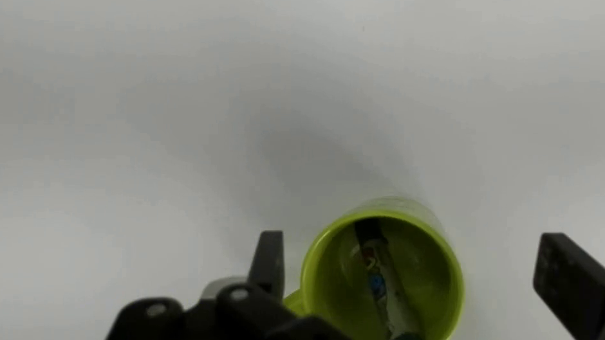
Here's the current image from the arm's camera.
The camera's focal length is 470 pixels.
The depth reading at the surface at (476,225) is 12.6 in.
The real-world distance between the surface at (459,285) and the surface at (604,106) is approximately 6.5 in.
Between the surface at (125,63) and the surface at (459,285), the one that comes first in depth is the surface at (459,285).
